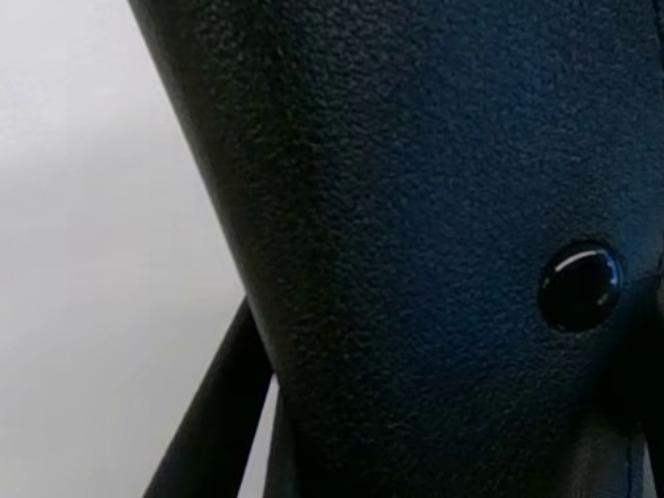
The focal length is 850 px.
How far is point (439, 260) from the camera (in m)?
0.094
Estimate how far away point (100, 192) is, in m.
0.209
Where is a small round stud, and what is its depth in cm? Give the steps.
Pixel: (579, 283)
Edges: (561, 332), (600, 244)
Apparent size = √((600 - 561)² + (332 - 244)²) = 96 px
Real size ≈ 1.2 cm
Depth = focal length × real size / apparent size = 850 × 1.2 / 96 = 10.6 cm
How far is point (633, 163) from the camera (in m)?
0.099
